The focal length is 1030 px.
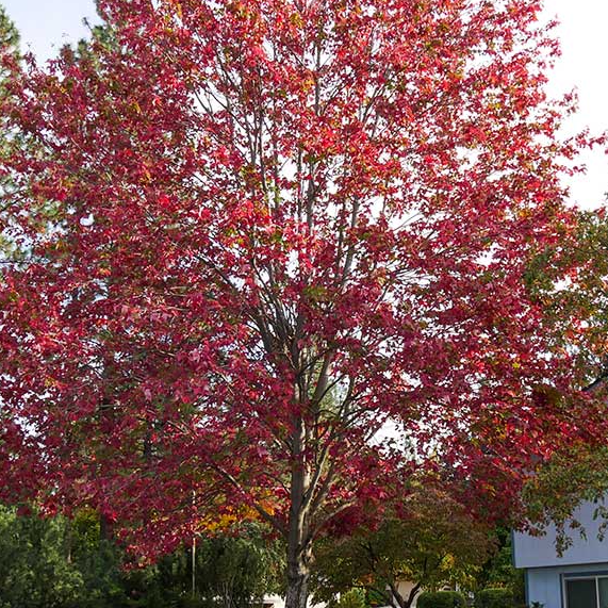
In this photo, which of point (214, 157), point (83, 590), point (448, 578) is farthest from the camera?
point (448, 578)

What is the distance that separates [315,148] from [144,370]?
15.3 feet

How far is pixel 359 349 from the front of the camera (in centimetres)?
1703

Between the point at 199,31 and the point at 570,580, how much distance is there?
18.9 meters

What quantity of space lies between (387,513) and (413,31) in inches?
450

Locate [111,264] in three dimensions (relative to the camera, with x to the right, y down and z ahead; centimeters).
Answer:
(-327, -67, 1746)

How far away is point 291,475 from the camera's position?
20.3 meters

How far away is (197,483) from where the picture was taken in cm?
1949

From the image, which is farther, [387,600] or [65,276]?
[387,600]

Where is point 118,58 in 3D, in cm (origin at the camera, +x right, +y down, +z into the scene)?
(-344, -456, 1903)

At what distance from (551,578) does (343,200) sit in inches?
637

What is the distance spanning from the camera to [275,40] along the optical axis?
17.9 metres

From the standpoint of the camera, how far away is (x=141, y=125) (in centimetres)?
1787

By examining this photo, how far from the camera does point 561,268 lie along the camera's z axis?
17.7 metres

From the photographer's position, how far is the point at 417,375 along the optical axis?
16.5 m

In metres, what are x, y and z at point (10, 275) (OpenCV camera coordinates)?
(-5.18, -0.51, 18.18)

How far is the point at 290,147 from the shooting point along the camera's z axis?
17494 mm

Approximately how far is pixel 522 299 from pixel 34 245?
966 centimetres

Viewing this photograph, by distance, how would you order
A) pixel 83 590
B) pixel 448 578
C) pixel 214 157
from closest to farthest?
pixel 214 157 → pixel 83 590 → pixel 448 578

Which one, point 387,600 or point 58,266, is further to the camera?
point 387,600

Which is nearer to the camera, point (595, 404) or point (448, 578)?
point (595, 404)

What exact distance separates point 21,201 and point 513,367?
1749cm

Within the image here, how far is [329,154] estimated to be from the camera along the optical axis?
1716 centimetres
